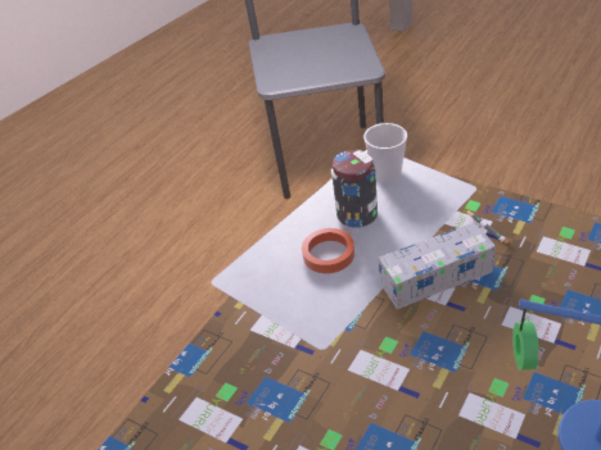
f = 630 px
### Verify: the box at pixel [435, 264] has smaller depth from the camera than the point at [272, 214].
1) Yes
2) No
1) Yes

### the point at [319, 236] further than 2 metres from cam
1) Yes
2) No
2) No

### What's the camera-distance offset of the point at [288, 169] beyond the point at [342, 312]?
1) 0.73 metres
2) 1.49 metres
2) 1.49 metres

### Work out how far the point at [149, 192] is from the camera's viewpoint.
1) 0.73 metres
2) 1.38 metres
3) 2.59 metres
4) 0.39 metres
3) 2.59 metres

